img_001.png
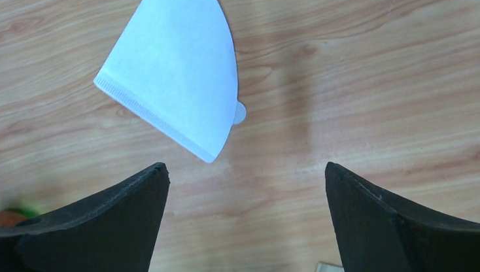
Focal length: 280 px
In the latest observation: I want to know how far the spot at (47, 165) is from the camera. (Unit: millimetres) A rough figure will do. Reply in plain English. The spot at (47, 165) appears at a camera distance of 251mm.
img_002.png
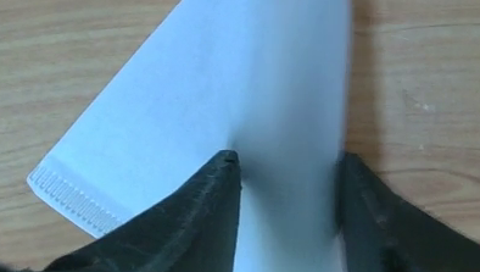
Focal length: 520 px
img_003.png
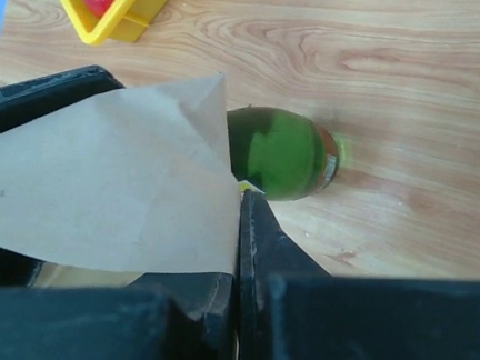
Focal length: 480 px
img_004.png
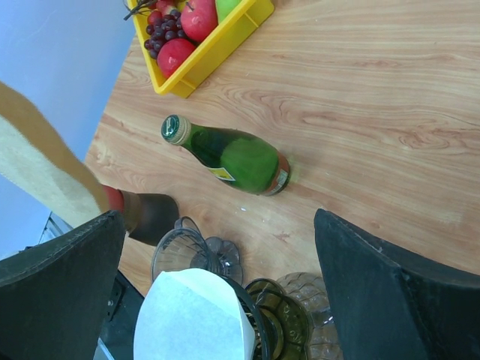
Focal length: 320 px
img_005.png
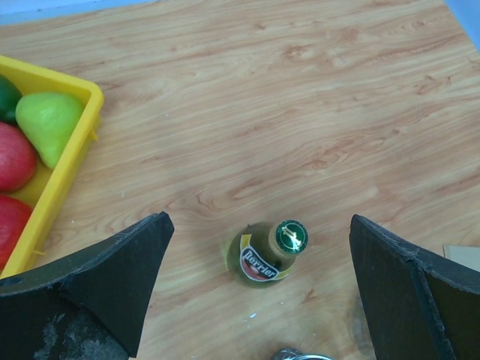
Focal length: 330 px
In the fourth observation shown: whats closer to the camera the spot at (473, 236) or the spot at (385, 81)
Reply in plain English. In the depth comparison of the spot at (473, 236) and the spot at (385, 81), the closer one is the spot at (473, 236).
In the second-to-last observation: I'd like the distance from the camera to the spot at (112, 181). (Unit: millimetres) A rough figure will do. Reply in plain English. Measured from the camera, the spot at (112, 181) is 682mm away.
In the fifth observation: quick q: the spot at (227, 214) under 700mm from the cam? Yep
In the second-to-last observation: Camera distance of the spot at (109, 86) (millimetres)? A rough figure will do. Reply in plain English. The spot at (109, 86) lies at roughly 824mm from the camera.
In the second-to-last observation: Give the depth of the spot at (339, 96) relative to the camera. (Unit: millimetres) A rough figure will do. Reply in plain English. Along the camera's viewing axis, the spot at (339, 96) is 413mm out.
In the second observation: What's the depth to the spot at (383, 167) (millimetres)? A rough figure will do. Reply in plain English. From the look of it, the spot at (383, 167) is 150mm from the camera.
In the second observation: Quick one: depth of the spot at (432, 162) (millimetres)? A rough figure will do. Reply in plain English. From where the picture was taken, the spot at (432, 162) is about 148mm away.
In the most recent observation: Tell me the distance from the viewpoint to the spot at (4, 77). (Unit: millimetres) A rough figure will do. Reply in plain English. The spot at (4, 77) has a depth from the camera of 394mm.
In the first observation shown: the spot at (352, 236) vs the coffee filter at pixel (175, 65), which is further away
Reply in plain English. Measured from the camera, the farther of the spot at (352, 236) and the coffee filter at pixel (175, 65) is the coffee filter at pixel (175, 65).
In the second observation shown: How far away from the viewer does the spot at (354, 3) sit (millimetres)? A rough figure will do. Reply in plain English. Measured from the camera, the spot at (354, 3) is 135mm away.
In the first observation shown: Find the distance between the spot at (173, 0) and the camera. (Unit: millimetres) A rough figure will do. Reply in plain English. Seen from the camera, the spot at (173, 0) lies at a depth of 205mm.
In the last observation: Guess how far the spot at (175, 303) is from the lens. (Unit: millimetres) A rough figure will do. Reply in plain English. From where the picture was taken, the spot at (175, 303) is about 381mm away.
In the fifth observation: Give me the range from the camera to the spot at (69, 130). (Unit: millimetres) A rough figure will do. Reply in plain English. Measured from the camera, the spot at (69, 130) is 378mm away.
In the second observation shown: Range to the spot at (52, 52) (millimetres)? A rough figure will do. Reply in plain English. The spot at (52, 52) lies at roughly 148mm from the camera.
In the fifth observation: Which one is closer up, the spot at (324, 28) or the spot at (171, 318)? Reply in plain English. Of the spot at (324, 28) and the spot at (171, 318), the lower depth value goes to the spot at (171, 318).
